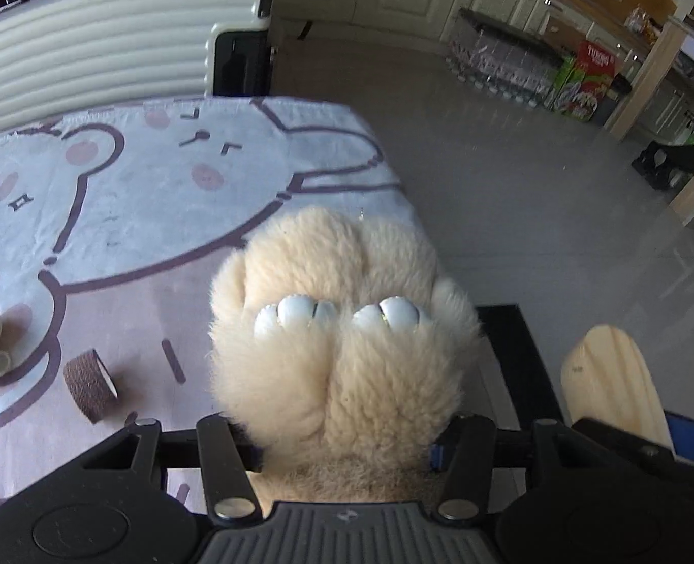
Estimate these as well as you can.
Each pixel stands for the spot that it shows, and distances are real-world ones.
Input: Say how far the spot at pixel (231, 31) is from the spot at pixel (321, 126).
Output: 6.8 inches
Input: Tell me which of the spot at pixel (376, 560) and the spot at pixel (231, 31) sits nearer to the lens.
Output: the spot at pixel (376, 560)
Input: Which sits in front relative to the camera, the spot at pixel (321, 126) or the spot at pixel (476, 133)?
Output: the spot at pixel (321, 126)
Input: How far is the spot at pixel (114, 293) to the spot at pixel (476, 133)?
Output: 37.0 inches
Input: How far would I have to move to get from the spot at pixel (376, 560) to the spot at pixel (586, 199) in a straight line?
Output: 43.5 inches
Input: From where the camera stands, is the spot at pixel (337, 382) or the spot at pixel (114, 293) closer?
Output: the spot at pixel (337, 382)
